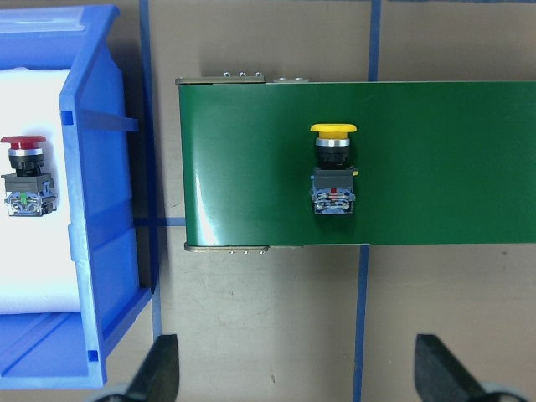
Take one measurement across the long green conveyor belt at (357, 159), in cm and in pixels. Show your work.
Actual size ≈ 14.7 cm
Edge pixels: (357, 82), (359, 242)
Size in the image = √((359 - 357)² + (242 - 82)²) = 160 px
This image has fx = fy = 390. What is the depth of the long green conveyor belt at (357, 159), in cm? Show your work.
Distance from the camera = focal length × actual size / size in the image = 390 × 14.7 / 160 = 35.8 cm
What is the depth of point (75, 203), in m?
0.296
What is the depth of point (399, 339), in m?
0.460
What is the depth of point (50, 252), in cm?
41.1
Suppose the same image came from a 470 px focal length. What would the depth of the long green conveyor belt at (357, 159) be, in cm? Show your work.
Distance from the camera = focal length × actual size / size in the image = 470 × 14.7 / 160 = 43.2 cm
